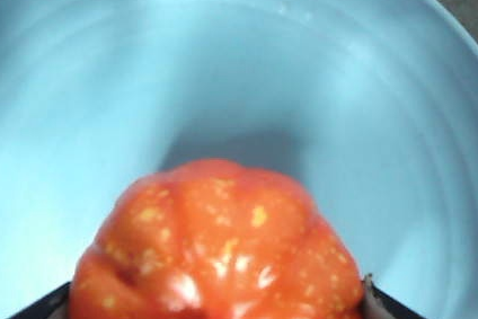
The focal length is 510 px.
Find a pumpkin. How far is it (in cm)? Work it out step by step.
Location: (221, 267)
Edge pixels: (70, 315), (356, 306)
Span in pixels = √((356 - 70)² + (315 - 306)²) = 286 px
Physical span ≈ 6.6 cm
Distance = focal length × physical span / span in pixels = 510 × 6.6 / 286 = 11.8 cm
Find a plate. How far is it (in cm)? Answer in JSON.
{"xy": [187, 64], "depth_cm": 16.3}
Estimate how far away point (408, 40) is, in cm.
14.5
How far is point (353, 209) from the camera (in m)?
0.166
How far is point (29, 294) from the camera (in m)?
0.176
